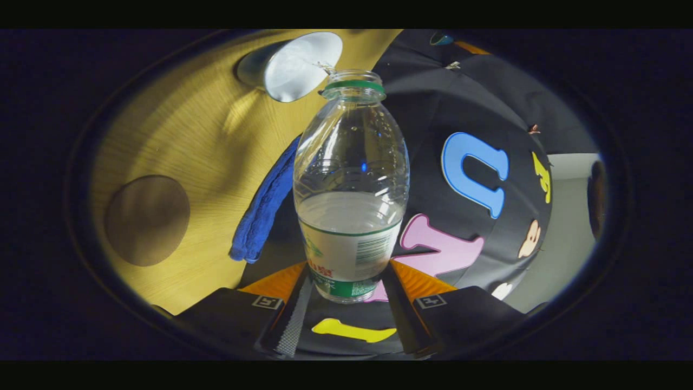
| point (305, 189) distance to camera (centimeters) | 9 |
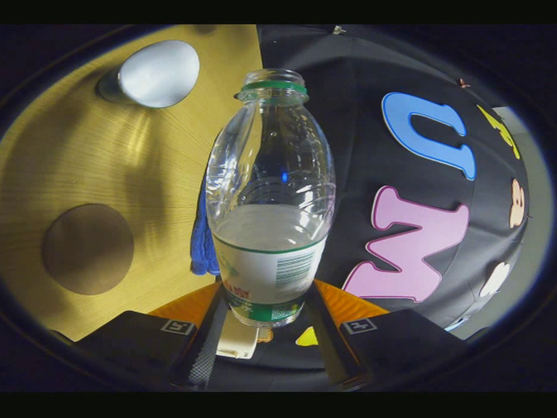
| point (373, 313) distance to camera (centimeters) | 9 |
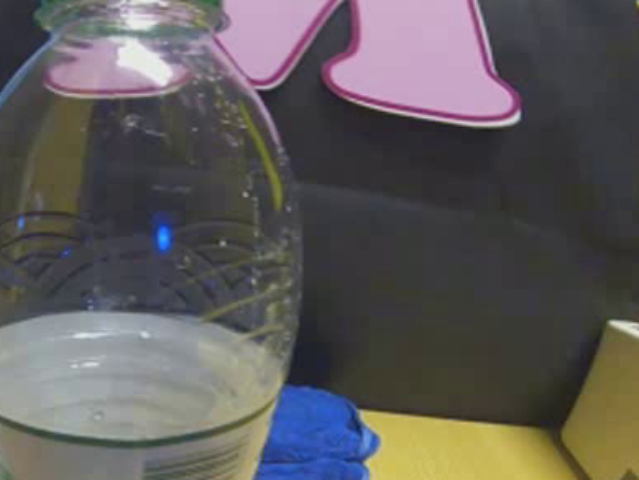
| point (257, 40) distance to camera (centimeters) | 57 |
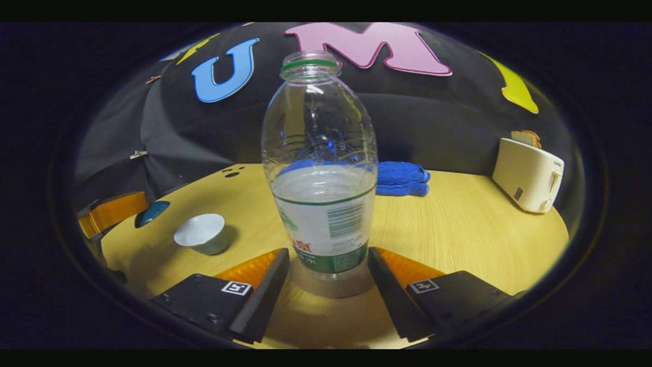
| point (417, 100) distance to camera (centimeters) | 45 |
